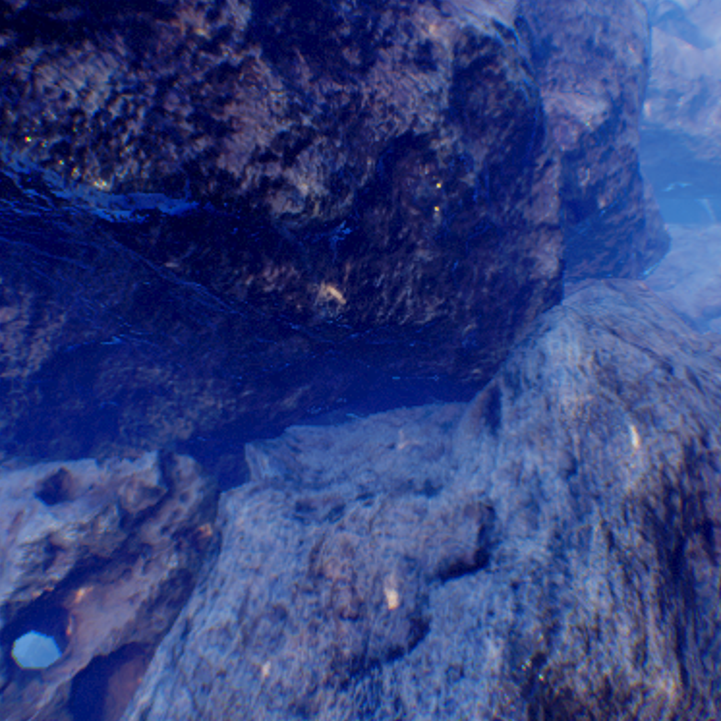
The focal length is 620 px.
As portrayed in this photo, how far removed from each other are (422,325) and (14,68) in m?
3.12

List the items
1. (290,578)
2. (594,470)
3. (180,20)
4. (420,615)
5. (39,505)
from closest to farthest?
(180,20) → (420,615) → (594,470) → (290,578) → (39,505)

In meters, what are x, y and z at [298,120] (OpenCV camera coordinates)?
(-0.35, -1.38, 3.44)

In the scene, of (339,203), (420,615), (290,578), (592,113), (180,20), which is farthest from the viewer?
(592,113)

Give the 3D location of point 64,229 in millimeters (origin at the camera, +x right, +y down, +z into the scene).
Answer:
(-1614, -727, 3305)

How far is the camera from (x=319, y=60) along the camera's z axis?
3.62 meters

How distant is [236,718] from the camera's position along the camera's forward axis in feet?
13.0

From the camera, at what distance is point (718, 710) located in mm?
3622

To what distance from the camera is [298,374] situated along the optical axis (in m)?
5.54

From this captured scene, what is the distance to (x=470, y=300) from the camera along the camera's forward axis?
16.2 feet

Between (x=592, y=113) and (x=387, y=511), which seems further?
(x=592, y=113)

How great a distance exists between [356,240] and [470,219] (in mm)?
1040

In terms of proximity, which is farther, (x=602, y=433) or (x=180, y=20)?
(x=602, y=433)

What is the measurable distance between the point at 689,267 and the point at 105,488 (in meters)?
10.4

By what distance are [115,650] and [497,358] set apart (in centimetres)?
389

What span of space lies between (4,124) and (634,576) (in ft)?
13.4

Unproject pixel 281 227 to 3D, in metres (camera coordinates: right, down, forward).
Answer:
(-0.47, -0.80, 3.58)

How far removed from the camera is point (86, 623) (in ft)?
16.6

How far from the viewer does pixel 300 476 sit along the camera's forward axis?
565cm

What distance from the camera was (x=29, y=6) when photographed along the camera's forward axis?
8.32 ft

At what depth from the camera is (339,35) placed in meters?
3.69

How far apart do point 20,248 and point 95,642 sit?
3.16 metres

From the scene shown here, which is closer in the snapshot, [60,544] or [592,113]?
[60,544]
